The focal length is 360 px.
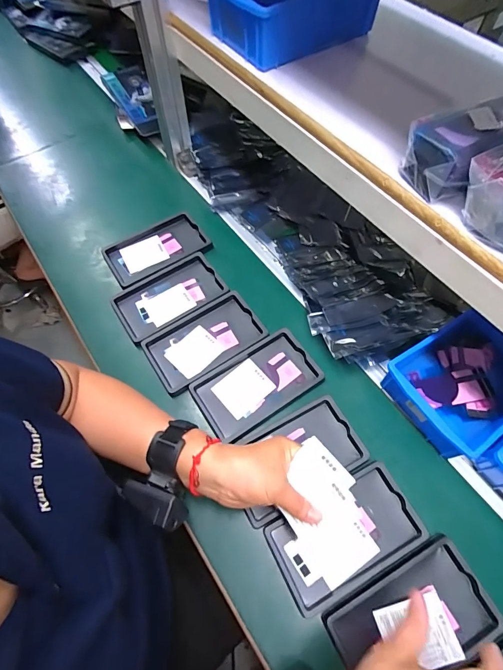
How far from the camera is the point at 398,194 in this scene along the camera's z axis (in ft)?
1.141

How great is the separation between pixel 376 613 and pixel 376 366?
10.75 inches

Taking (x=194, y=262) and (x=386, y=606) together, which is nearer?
(x=386, y=606)

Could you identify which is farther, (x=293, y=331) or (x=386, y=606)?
(x=293, y=331)

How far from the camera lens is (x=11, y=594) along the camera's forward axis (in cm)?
22.1

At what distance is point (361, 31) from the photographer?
1.532 ft

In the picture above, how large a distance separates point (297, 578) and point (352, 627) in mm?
66

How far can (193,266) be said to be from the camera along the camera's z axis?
0.579 m

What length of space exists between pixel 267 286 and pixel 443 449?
32.0 cm

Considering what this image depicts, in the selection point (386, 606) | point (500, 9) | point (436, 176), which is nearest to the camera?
point (436, 176)

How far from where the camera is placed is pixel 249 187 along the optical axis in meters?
0.645

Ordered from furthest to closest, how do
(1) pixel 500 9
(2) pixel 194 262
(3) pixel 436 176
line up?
(1) pixel 500 9 > (2) pixel 194 262 > (3) pixel 436 176

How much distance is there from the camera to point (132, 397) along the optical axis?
41.2cm

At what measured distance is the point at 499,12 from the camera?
130.1 cm

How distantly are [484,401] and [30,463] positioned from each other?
493 millimetres

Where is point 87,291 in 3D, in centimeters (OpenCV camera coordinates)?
(-25.5, -6.7, 56.4)

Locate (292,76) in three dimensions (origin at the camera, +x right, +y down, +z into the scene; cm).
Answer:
(5.0, -31.6, 44.2)

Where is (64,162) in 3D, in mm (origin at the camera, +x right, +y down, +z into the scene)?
(-387, -357, 750)

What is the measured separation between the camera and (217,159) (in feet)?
2.179

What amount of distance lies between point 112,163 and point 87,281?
31.6 centimetres

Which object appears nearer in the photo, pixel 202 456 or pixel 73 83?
pixel 202 456

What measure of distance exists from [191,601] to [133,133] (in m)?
0.826

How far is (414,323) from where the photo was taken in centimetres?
47.5
